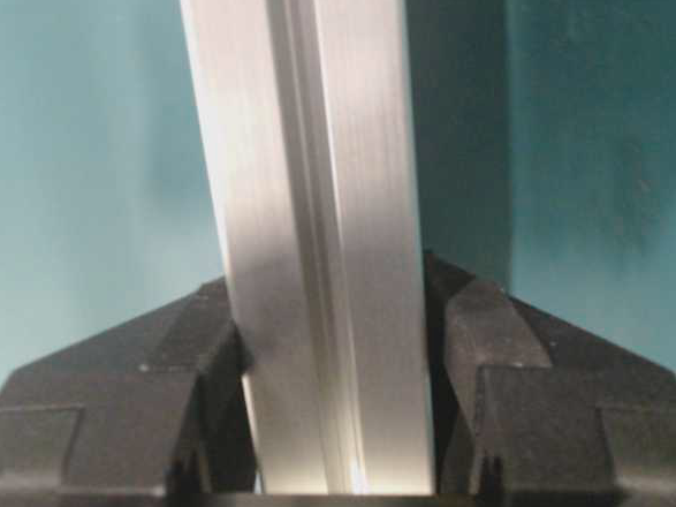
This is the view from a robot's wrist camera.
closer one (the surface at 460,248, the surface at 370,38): surface at 370,38
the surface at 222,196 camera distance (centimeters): 10.8
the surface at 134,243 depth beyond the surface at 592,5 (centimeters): 2.8
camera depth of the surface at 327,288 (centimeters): 11.6
